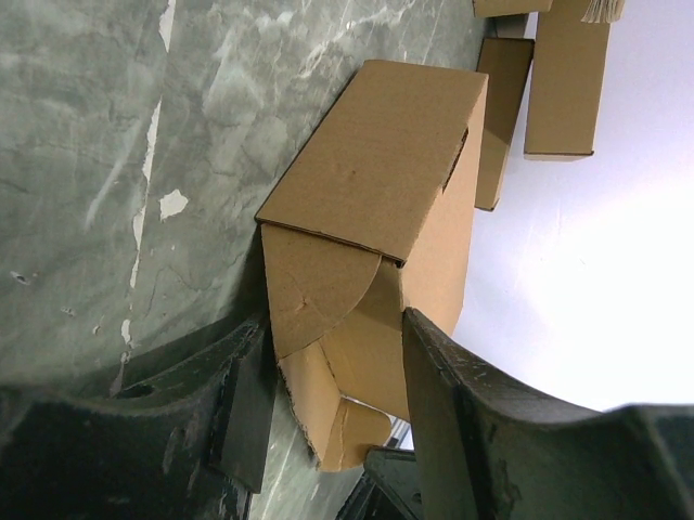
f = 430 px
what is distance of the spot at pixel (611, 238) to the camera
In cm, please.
61.9 cm
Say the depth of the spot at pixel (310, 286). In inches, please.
5.0 in
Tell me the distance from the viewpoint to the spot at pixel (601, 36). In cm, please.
37.1 cm
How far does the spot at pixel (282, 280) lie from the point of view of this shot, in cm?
12.8 cm
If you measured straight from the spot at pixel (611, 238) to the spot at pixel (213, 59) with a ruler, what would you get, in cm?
66.8 cm
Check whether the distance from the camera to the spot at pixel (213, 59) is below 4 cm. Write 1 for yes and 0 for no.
0
